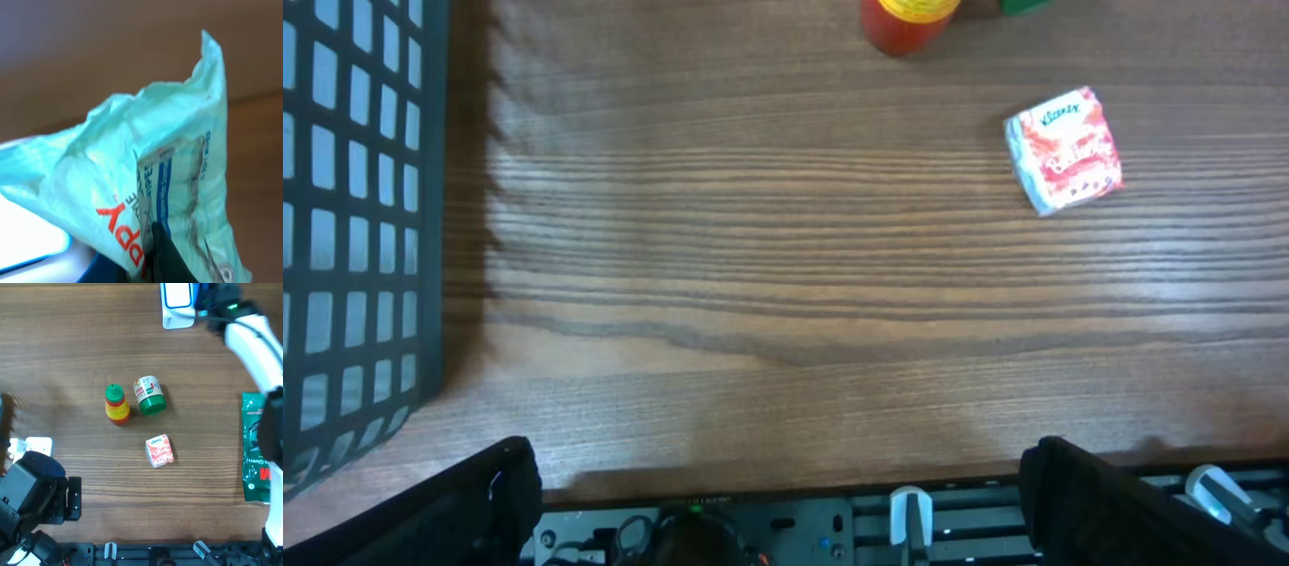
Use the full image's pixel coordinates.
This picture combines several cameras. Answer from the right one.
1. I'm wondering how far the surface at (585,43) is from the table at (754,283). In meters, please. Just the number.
0.201
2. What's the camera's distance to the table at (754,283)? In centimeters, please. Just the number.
34.9
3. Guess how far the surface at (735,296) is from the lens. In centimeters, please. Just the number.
34.9
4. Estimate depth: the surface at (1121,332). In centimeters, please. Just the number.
35.8
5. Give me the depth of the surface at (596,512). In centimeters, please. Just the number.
32.3
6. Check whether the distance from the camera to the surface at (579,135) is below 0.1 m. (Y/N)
N
